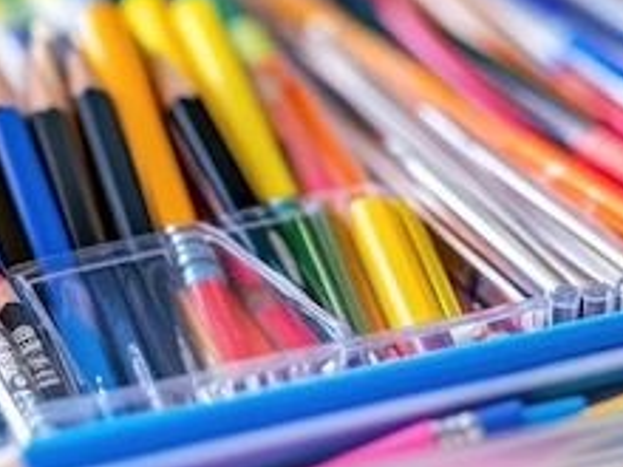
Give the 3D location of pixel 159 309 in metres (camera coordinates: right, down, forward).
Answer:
(-0.04, 0.02, 0.60)

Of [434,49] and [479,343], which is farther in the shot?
[434,49]

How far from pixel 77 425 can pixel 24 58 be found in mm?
188

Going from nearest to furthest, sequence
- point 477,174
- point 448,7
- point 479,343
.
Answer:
point 479,343 → point 477,174 → point 448,7

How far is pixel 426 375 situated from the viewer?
55cm

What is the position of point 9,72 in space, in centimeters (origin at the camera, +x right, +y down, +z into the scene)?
(-9, -5, 69)

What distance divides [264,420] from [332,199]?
0.46ft

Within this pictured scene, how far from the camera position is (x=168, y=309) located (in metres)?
0.60

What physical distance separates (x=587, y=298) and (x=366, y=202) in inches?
2.9

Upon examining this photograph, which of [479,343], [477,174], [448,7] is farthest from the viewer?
[448,7]

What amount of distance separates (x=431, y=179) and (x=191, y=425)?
0.17m

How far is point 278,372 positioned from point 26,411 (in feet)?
0.21

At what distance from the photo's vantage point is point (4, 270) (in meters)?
0.61

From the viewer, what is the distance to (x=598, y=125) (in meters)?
0.71

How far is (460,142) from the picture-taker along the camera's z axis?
2.29ft

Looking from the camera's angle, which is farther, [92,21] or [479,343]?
[92,21]

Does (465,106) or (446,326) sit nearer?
(446,326)

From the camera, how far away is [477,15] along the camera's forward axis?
803 millimetres

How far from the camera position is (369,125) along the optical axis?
72 centimetres

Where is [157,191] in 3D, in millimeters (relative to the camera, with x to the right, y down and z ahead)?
(-44, -12, 645)

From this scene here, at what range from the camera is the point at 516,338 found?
1.85 ft

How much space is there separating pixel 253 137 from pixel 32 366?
0.14 meters

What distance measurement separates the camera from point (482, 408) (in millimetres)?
535
